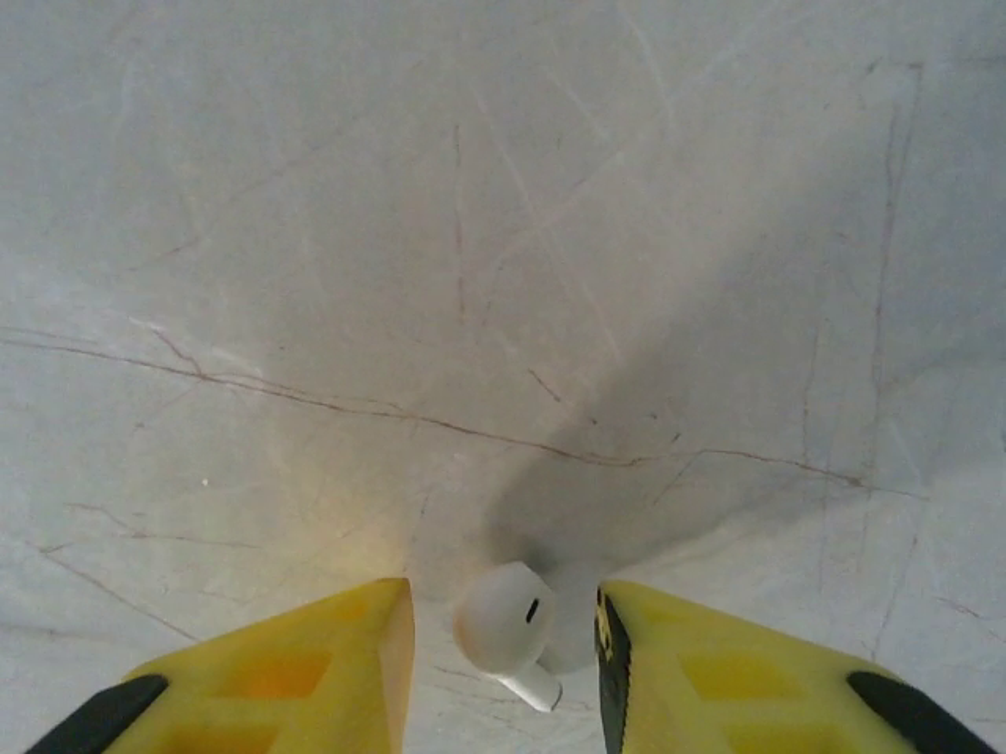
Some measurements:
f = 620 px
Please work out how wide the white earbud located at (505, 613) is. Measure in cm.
1.4 cm
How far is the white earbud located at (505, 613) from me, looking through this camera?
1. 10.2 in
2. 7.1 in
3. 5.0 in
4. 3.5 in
4.
